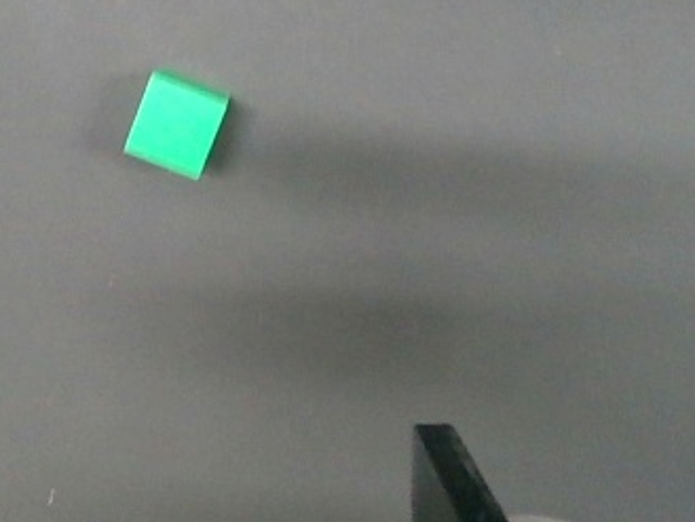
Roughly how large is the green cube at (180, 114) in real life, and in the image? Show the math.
Actual size ≈ 3.9 cm
Endpoints: (160, 165), (193, 82)
Size in the image = √((193 − 160)² + (165 − 82)²) = 89 px
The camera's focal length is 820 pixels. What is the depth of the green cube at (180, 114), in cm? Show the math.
Depth = focal length × actual size ÷ size in the image = 820 × 3.9 ÷ 89 = 35.9 cm
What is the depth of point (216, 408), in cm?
41.7
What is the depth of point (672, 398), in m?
0.411
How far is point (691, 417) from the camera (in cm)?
41.3
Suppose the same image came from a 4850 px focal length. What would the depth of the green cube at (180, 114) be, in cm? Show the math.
Depth = focal length × actual size ÷ size in the image = 4850 × 3.9 ÷ 89 = 212.5 cm
